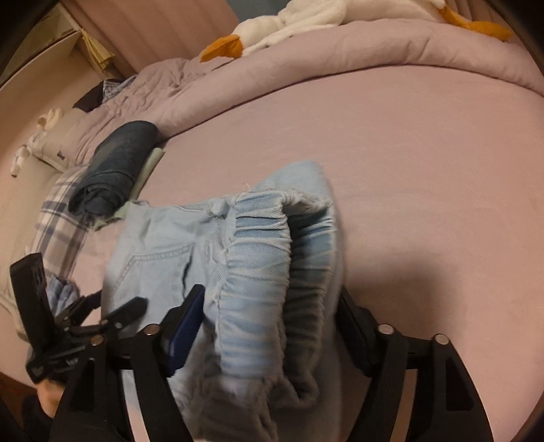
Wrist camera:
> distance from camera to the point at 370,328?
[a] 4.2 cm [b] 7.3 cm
[b]
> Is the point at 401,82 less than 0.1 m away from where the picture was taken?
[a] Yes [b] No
[b]
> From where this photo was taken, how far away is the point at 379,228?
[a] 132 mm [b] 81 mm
[a]
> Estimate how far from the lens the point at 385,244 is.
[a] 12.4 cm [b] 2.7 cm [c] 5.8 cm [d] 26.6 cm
[a]
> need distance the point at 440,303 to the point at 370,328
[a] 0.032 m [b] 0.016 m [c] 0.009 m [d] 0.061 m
[d]
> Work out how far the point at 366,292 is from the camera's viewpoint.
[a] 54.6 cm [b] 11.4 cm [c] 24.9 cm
[b]
